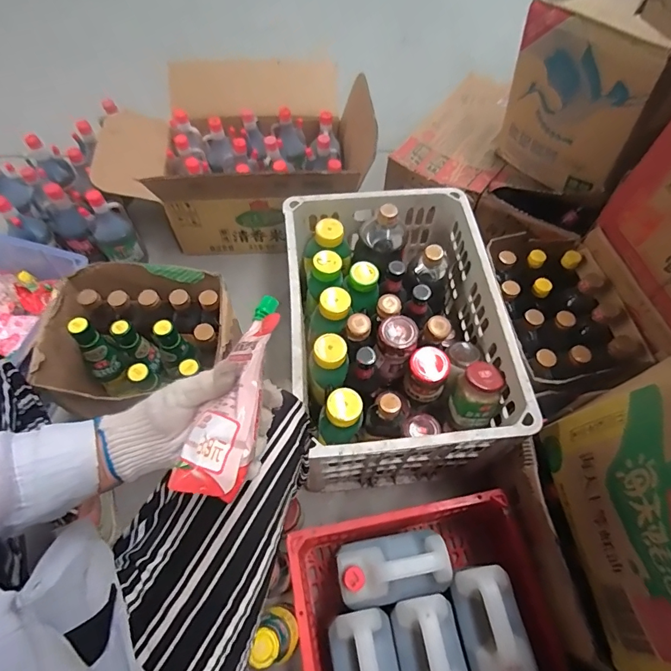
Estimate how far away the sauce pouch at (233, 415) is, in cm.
35.9
